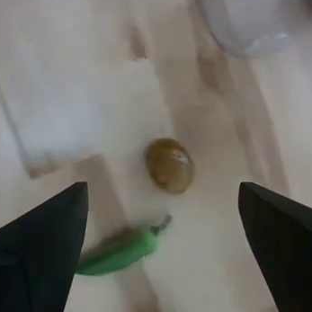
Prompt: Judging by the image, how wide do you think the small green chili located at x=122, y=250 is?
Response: 1.7 cm

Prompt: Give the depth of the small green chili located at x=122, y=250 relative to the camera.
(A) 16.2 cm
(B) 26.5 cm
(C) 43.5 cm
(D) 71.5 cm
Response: (A)

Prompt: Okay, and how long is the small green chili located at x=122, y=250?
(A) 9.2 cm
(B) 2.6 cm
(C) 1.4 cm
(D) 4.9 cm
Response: (D)

